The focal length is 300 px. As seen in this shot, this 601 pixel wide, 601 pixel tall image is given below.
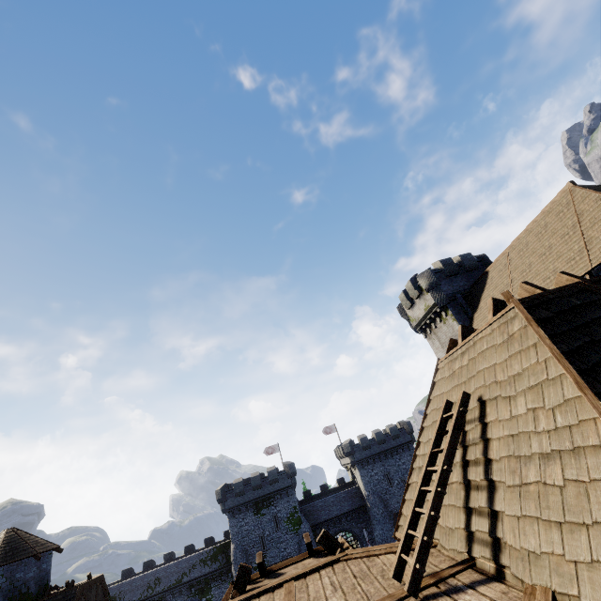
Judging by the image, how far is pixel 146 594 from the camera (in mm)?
39938

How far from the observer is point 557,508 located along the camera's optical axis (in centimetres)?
322

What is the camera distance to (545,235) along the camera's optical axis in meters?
19.2

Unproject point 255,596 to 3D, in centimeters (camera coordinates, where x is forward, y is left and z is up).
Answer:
(617, 92, -608)

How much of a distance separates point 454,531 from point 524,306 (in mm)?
3871

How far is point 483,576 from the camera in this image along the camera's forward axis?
3939 mm

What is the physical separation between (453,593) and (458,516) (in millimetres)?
1350

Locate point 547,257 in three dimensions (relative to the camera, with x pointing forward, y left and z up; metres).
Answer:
(18.52, -15.19, 2.63)

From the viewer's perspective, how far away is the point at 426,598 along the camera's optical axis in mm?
3895

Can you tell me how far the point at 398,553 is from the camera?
15.4 feet

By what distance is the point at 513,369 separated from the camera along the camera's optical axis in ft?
14.8

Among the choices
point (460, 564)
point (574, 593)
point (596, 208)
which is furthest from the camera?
point (596, 208)

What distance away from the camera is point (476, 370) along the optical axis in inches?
219

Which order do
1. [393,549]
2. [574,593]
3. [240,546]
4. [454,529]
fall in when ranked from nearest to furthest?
1. [574,593]
2. [454,529]
3. [393,549]
4. [240,546]

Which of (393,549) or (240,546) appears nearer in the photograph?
(393,549)

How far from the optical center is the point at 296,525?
42062 mm

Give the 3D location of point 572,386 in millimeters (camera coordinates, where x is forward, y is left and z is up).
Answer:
(3418, -3092, -977)

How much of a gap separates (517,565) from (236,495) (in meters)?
47.9

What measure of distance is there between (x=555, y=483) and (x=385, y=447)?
49.6 m

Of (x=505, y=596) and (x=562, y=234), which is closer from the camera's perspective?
(x=505, y=596)

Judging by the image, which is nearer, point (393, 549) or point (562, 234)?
point (393, 549)

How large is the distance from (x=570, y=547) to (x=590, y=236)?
61.0ft

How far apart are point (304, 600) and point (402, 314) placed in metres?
30.9
